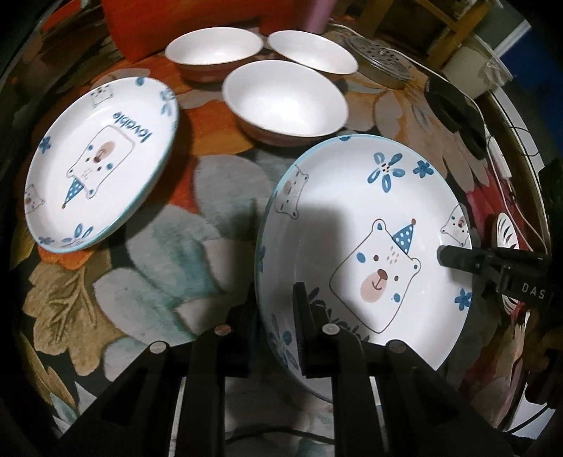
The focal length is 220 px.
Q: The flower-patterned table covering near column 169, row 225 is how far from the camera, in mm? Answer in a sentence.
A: The distance from the camera to the flower-patterned table covering near column 169, row 225 is 159 mm.
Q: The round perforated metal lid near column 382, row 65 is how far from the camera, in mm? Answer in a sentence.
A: The distance from the camera to the round perforated metal lid near column 382, row 65 is 241 mm.
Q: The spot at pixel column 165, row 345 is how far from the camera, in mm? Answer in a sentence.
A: The distance from the camera to the spot at pixel column 165, row 345 is 66 mm.
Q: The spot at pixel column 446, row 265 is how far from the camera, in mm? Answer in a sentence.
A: The distance from the camera to the spot at pixel column 446, row 265 is 146 mm.
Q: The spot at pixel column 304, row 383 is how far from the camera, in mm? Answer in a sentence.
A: The distance from the camera to the spot at pixel column 304, row 383 is 93 mm.
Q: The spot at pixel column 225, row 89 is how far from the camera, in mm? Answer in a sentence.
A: The distance from the camera to the spot at pixel column 225, row 89 is 145 mm.
